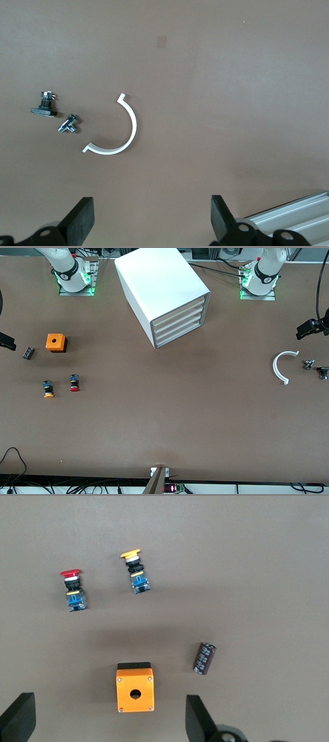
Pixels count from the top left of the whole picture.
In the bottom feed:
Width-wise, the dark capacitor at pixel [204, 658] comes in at 0.034 m.
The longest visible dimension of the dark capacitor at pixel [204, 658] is 0.068 m.
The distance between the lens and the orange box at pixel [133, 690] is 0.518 m.
